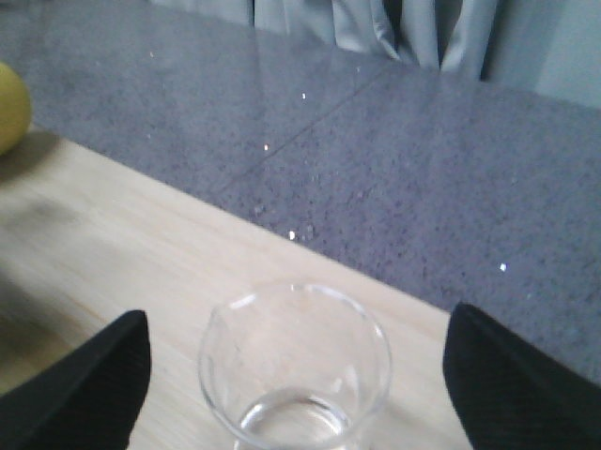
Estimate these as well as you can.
In 3D, how far are the fingertips from the lemon seen at (7, 107)?
0.25m
